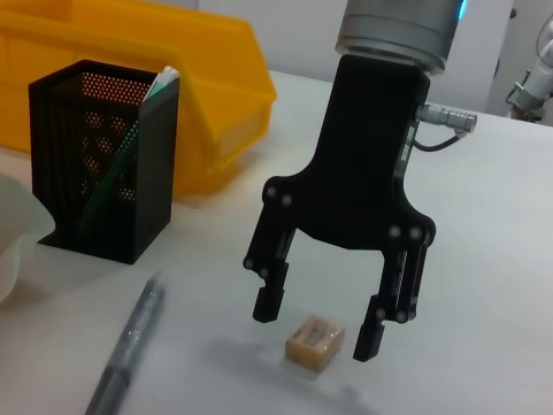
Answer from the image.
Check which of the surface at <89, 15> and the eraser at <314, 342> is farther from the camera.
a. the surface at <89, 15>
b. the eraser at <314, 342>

a

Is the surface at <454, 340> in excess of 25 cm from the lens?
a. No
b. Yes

b

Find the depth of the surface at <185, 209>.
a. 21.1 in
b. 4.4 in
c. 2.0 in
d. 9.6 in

a

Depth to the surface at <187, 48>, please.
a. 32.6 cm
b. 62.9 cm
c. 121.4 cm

b

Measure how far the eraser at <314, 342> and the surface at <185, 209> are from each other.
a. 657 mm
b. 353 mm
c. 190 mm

c

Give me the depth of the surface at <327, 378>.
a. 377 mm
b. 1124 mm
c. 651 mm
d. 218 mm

a

